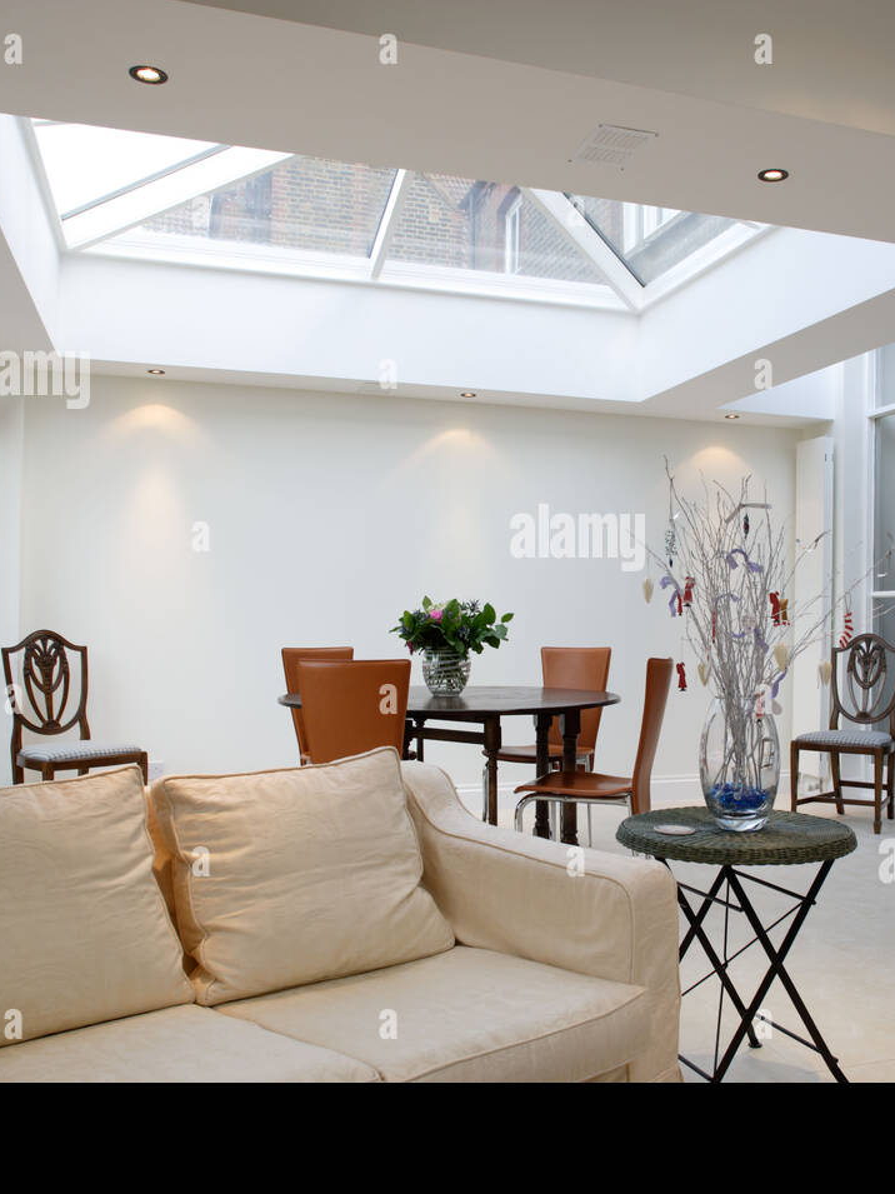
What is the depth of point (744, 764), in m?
2.537
